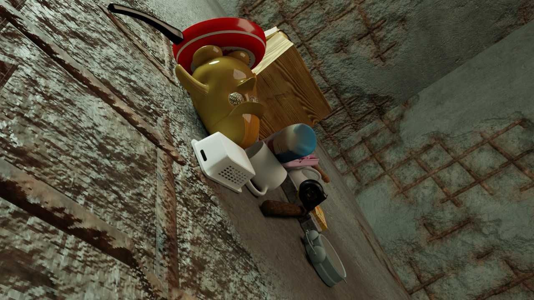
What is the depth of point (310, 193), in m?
0.96
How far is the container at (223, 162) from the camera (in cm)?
69.3
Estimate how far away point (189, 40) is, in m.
0.77
